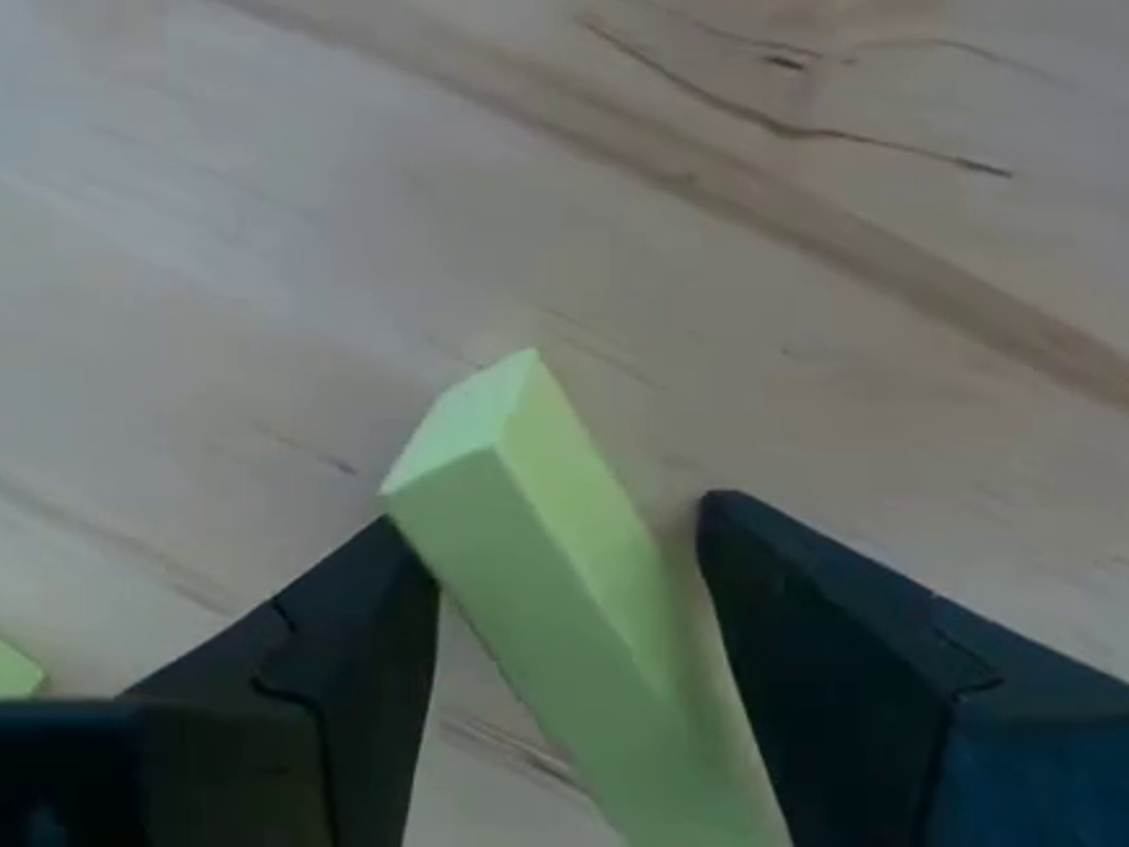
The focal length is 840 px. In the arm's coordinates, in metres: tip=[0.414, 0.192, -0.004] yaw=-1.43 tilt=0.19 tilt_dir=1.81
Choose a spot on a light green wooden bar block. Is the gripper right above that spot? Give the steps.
Light green wooden bar block: at (559, 574)
Going straight down, the gripper lands at: (594, 525)
Gap right in the picture ~ -0.002 m
Gap up in the picture ~ 0.006 m, ignoring height (the point only appears below the landing spot because of the viewpoint)
Picture right, in the arm's axes = (cos(yaw), sin(yaw)) = (cos(-1.43), sin(-1.43)) = (0.140, -0.990)
Picture up, in the arm's axes = (-sin(yaw), cos(yaw)) = (0.990, 0.140)
Move = gap right * picture right + gap up * picture up = -0.002 * (0.140, -0.990) + 0.006 * (0.990, 0.140) = (0.006, 0.003) m
Goal = tip + move = (0.414, 0.192) + (0.006, 0.003) = (0.420, 0.195) m
Length of the move = sqrt(0.006**2 + 0.003**2) = 0.007 m
Lined up (within 0.02 m)? 0.007 < 0.02, so yes
